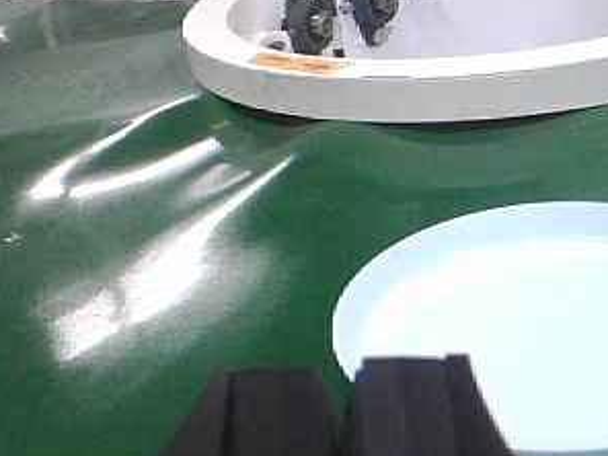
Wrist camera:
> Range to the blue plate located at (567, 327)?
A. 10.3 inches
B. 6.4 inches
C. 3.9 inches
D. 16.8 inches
D. 16.8 inches
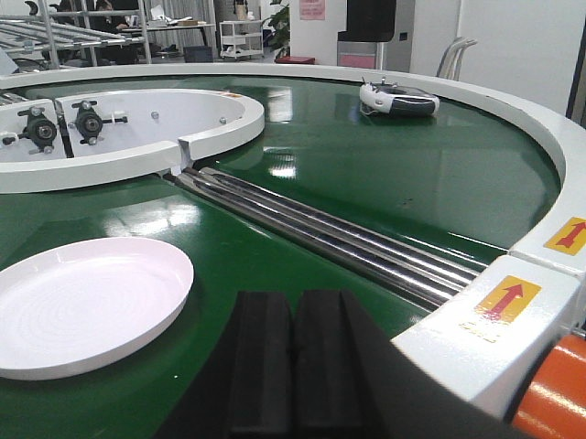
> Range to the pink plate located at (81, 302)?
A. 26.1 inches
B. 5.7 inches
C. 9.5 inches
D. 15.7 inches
D. 15.7 inches
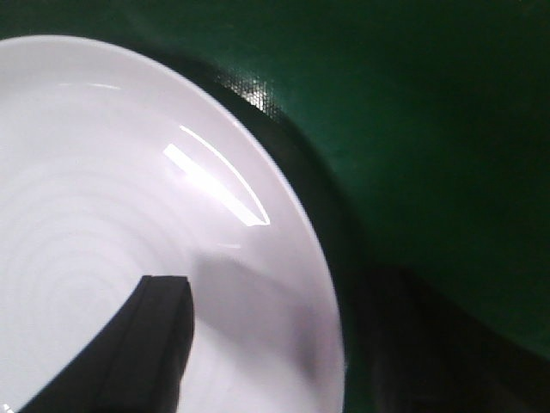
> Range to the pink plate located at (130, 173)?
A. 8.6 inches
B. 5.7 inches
B. 5.7 inches
